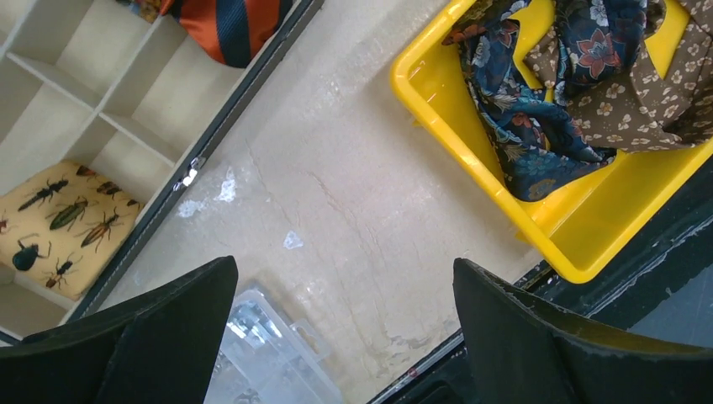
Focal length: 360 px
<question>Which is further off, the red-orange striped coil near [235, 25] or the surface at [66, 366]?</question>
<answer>red-orange striped coil near [235, 25]</answer>
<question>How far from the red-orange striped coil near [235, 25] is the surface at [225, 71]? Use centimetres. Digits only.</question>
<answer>7.6</answer>
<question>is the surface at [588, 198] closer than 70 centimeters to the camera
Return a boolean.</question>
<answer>true</answer>
